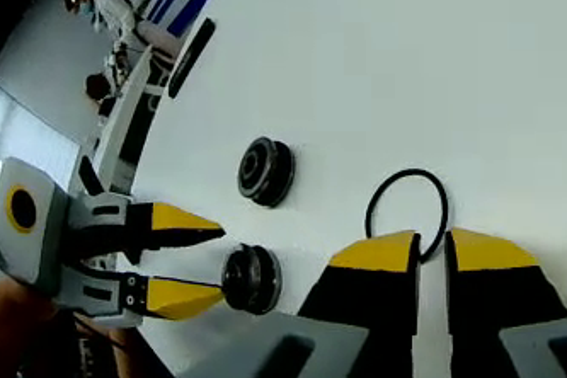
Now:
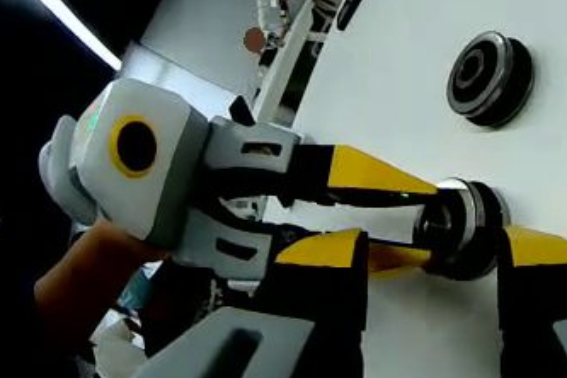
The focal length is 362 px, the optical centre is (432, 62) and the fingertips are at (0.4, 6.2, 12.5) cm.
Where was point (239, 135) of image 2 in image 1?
[89, 203]
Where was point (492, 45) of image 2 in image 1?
[264, 147]
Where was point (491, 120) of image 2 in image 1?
[264, 202]
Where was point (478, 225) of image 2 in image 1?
[256, 275]
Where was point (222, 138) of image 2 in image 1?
[77, 206]
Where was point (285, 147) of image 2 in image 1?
[121, 207]
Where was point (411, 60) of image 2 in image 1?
[222, 141]
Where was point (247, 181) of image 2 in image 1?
[99, 239]
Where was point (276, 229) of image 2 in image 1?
[122, 275]
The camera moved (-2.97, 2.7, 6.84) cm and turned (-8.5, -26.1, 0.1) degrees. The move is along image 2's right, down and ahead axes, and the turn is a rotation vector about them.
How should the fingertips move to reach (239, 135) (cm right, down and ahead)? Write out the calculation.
Match in image 1: (89, 203)
Lens distortion: too large to triangulate
Estimated depth ≈ 16.0 cm
Right of the camera ≈ -9.7 cm
Down from the camera ≈ 3.6 cm
Offset = (right, down, depth) - fingertips = (-9.7, 3.6, 16.0) - (0.4, 6.2, 12.5) = (-10.1, -2.6, 3.5) cm
If I closed now, would that point be between the fingertips? no
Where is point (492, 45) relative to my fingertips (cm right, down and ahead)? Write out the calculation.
Match in image 1: (264, 147)
Lens distortion: too large to triangulate
Estimated depth ≈ 15.9 cm
Right of the camera = (x - centre x) * depth / focal length = (492 - 432) * 15.9 / 362 = 2.6 cm
Down from the camera = (y - centre y) * depth / focal length = (45 - 62) * 15.9 / 362 = -0.7 cm
Offset = (right, down, depth) - fingertips = (2.6, -0.7, 15.9) - (0.4, 6.2, 12.5) = (2.2, -6.9, 3.4) cm
If I closed now, would that point be between the fingertips? no
